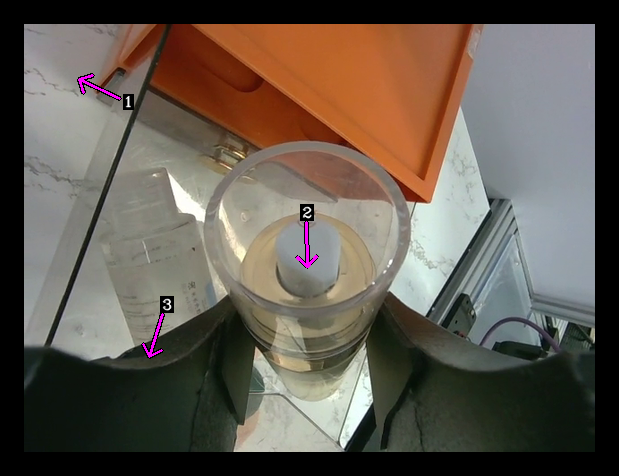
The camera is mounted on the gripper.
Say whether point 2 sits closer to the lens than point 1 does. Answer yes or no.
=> Yes.
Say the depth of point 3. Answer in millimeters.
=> 69mm.
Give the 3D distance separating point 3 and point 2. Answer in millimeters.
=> 41mm.
